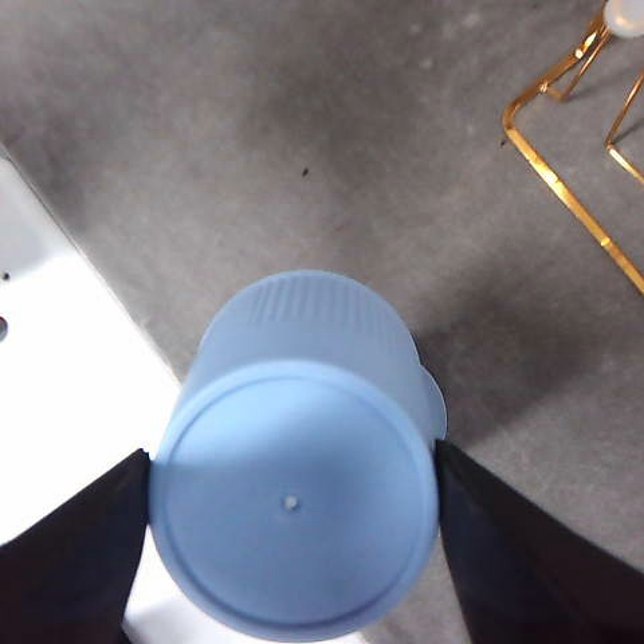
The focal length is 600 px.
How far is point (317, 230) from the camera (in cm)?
39.0
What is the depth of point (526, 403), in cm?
35.9
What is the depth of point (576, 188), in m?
0.359
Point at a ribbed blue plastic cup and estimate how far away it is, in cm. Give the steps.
Pixel: (299, 511)
Edges: (176, 406), (439, 515)
Span in the image = √((439 − 176)² + (515 − 406)²) = 285 px
True span ≈ 5.5 cm
Depth = focal length × true span ÷ span in the image = 600 × 5.5 ÷ 285 = 11.6 cm
